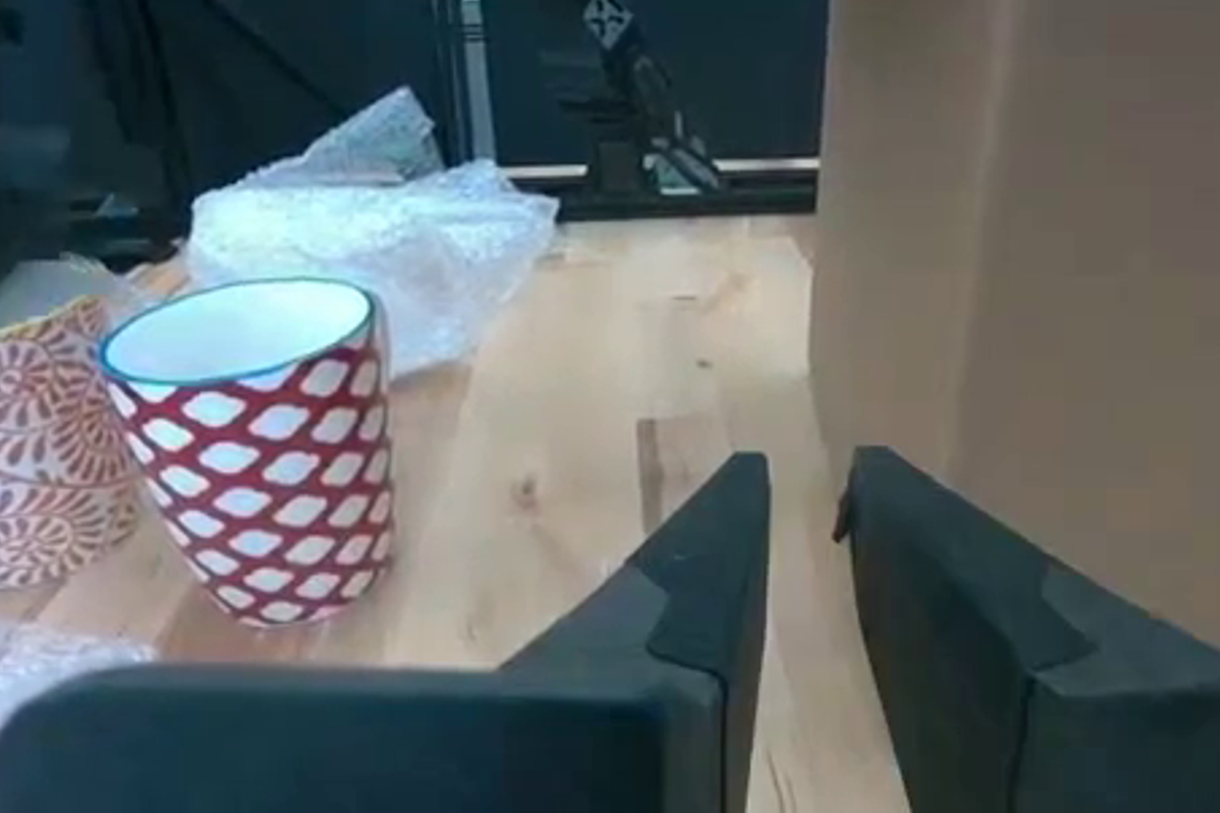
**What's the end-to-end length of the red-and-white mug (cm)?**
12.7

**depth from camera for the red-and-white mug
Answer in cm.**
27.5

